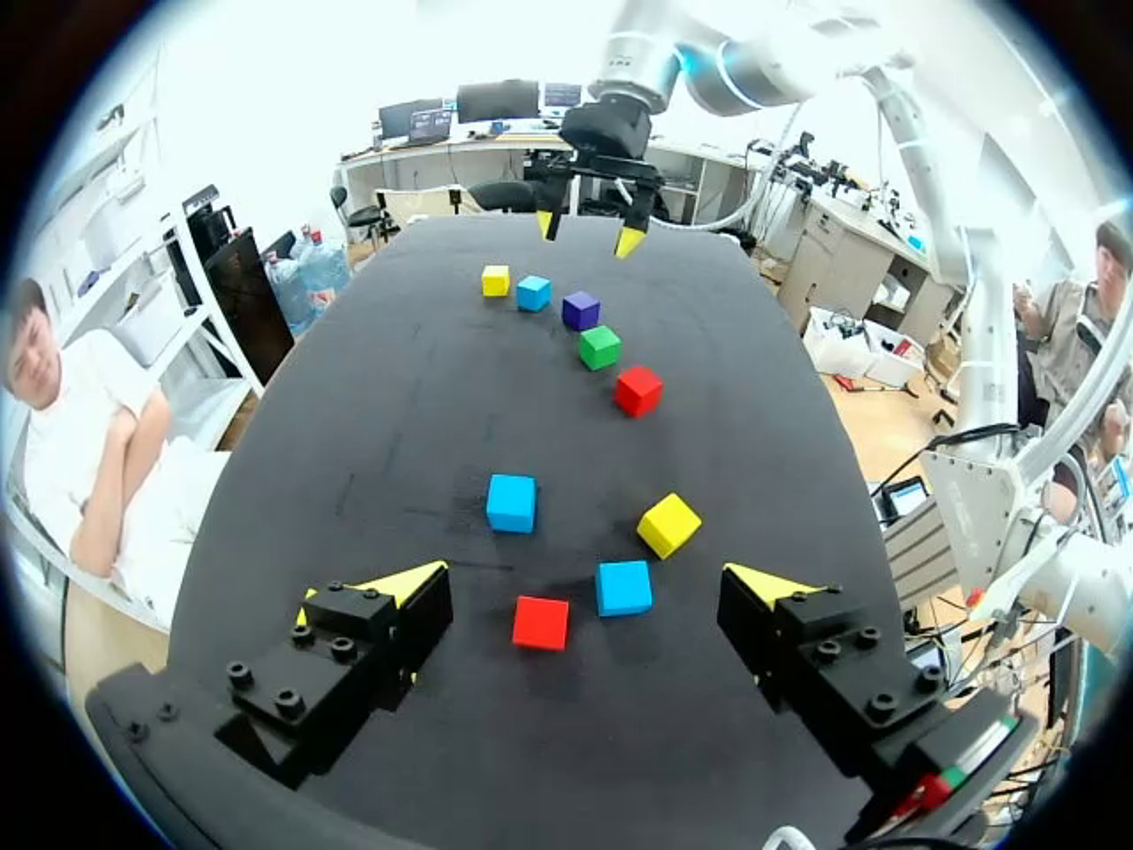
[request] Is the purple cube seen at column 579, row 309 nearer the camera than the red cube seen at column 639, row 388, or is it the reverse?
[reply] The red cube is closer.
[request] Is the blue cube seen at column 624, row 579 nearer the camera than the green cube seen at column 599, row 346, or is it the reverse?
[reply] The blue cube is closer.
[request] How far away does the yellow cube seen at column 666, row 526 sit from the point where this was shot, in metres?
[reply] Its depth is about 0.243 metres.
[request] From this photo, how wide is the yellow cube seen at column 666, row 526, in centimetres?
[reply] I'd put it at 3.7 centimetres.
